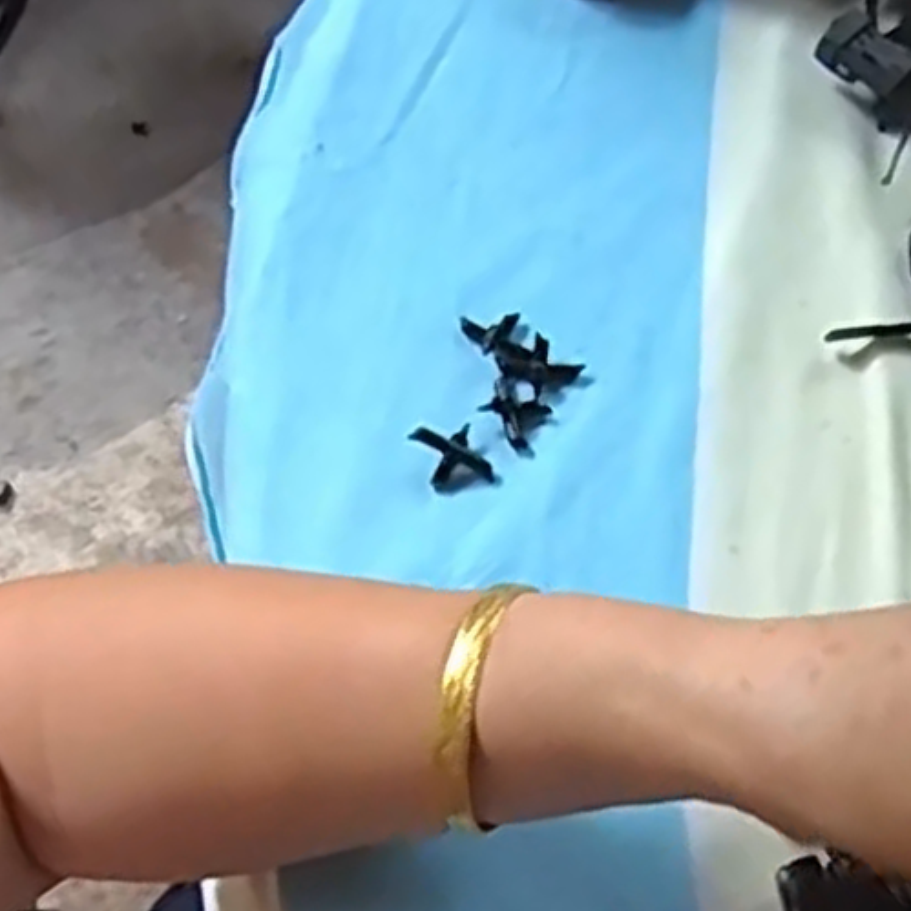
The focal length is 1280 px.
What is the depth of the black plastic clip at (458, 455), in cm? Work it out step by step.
Opposite edges: (408, 437), (497, 480)
Physical size ≈ 3.0 cm
Apparent size = √((497 - 408)² + (480 - 437)²) = 99 px
Depth = focal length · physical size / apparent size = 1280 · 3.0 / 99 = 38.8 cm
